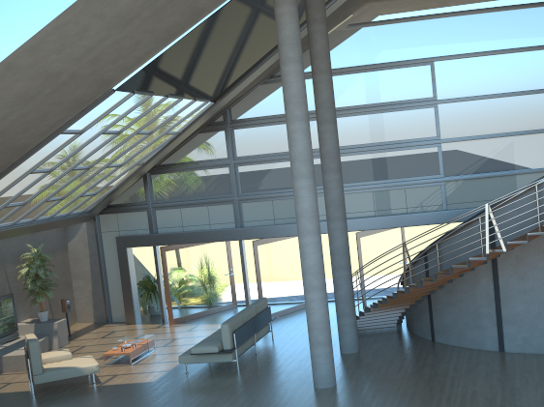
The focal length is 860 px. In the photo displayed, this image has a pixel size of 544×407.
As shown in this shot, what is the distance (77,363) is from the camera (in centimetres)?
1613

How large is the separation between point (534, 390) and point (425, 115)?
28.0 feet

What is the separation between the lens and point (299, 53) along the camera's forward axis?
13795 mm

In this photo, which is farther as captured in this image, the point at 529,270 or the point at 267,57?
the point at 267,57

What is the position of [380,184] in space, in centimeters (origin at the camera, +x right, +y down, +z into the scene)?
(253, -45, 1982)

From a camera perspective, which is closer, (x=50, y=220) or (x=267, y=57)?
(x=267, y=57)

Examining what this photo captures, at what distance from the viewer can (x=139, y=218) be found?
72.6ft

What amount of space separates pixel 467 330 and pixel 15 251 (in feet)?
36.5

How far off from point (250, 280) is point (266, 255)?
747 cm

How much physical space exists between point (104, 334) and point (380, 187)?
7.69m

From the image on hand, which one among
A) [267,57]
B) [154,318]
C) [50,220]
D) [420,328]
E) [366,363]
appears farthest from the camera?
[154,318]

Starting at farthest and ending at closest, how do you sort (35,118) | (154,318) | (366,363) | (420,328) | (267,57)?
(154,318) > (267,57) > (420,328) > (366,363) > (35,118)

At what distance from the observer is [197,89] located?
17.6 meters

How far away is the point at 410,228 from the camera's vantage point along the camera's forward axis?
3980cm

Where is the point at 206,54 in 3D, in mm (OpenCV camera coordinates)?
(-1171, -2692, 15776)

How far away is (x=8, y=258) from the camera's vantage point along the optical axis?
20560 mm

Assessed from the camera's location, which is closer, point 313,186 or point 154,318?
point 313,186

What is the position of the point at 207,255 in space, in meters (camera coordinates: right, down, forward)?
(-1.66, 1.36, 22.38)

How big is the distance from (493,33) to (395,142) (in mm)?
3283

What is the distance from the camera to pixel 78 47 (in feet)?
39.9

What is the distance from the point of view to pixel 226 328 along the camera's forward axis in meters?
15.8

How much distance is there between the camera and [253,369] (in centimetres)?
1586

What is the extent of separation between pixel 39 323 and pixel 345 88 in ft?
29.3
